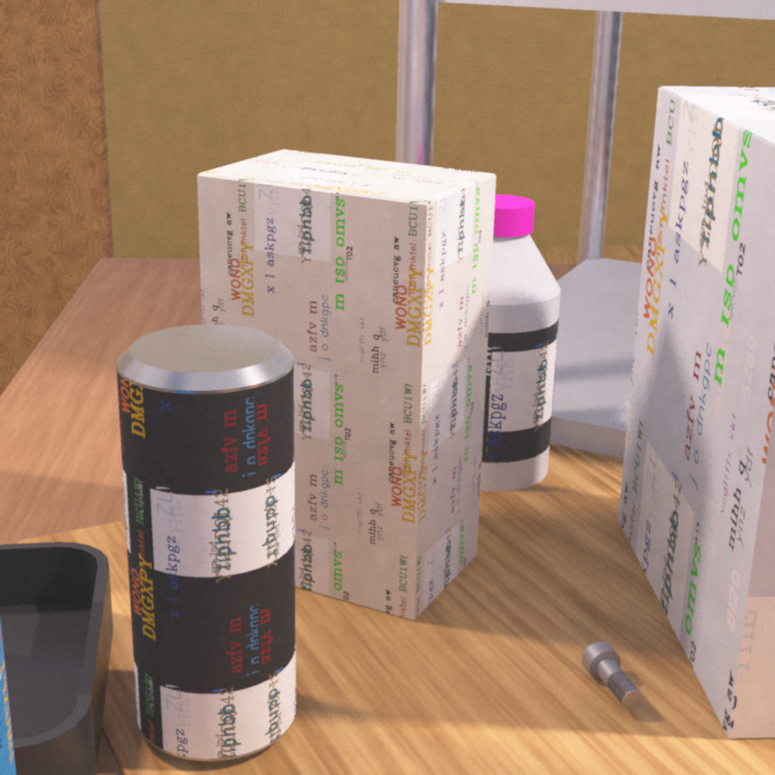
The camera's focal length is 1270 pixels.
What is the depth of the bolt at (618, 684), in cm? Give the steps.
Real span ≈ 2.9 cm
Opposite edges: (589, 646), (637, 707)
Apparent span = √((637 - 589)² + (707 - 646)²) = 78 px
Depth = focal length · real span / apparent span = 1270 · 2.9 / 78 = 47.2 cm
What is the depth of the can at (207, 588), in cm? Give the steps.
Real span ≈ 13.9 cm
Opposite edges: (204, 324), (209, 762)
Apparent span = √((209 - 204)² + (762 - 324)²) = 438 px
Depth = focal length · real span / apparent span = 1270 · 13.9 / 438 = 40.3 cm
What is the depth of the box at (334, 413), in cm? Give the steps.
Real span ≈ 17.5 cm
Opposite edges: (325, 595), (347, 157)
Apparent span = √((347 - 325)² + (595 - 157)²) = 439 px
Depth = focal length · real span / apparent span = 1270 · 17.5 / 439 = 50.6 cm
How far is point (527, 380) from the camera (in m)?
0.59
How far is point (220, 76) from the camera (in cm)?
357.5
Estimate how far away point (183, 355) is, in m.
0.37
